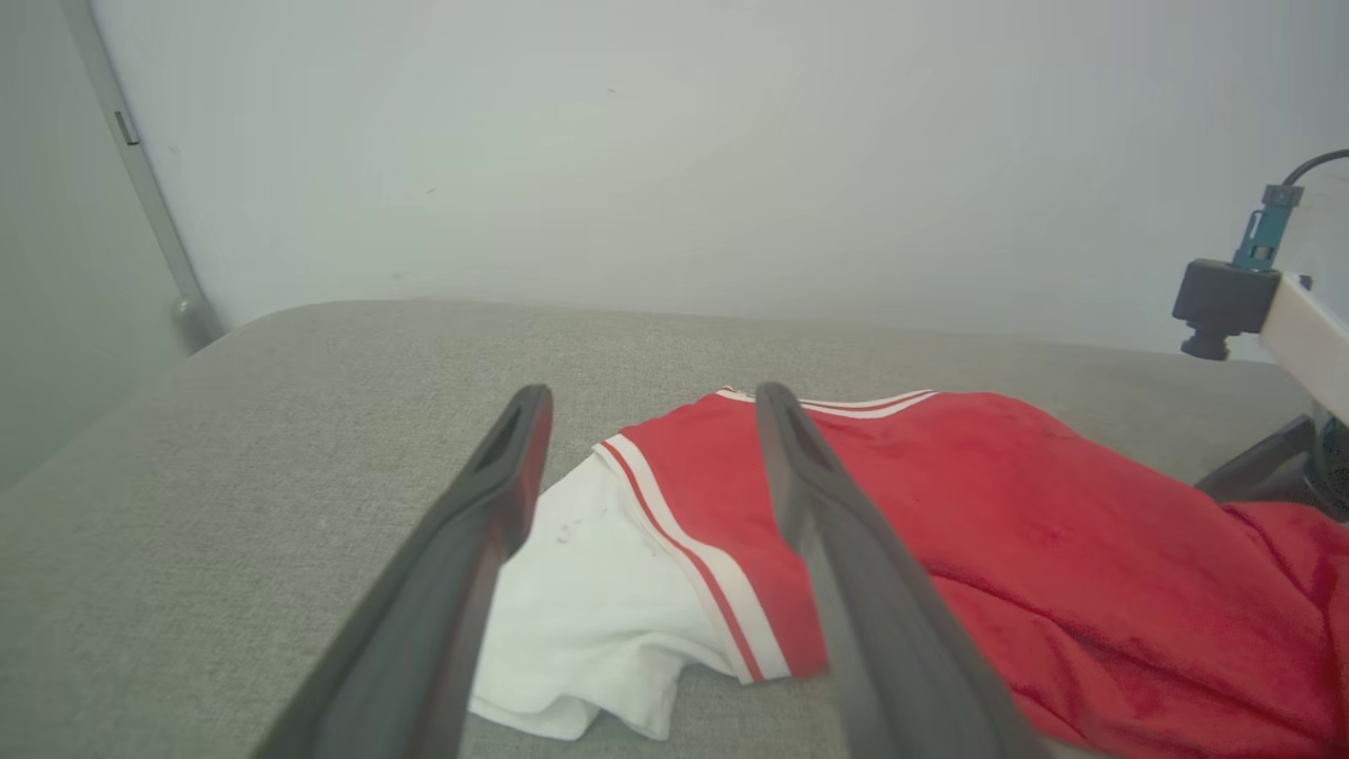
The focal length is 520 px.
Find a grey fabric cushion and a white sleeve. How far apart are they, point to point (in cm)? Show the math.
Grey fabric cushion: pixel (203, 530), depth ~ 22.9 cm
White sleeve: pixel (597, 623), depth ~ 18.4 cm
Offset across the image ~ 18.9 cm
Depth offset = 22.9 - 18.4 = 4.5 cm
Distance = sqrt(offset across the image**2 + depth offset**2) = sqrt(18.9**2 + 4.5**2) = 19.4 cm
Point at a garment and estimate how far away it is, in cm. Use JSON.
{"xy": [1150, 602], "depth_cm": 18.4}
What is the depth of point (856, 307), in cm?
65.4
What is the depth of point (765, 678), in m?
0.183
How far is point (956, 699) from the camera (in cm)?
5.1
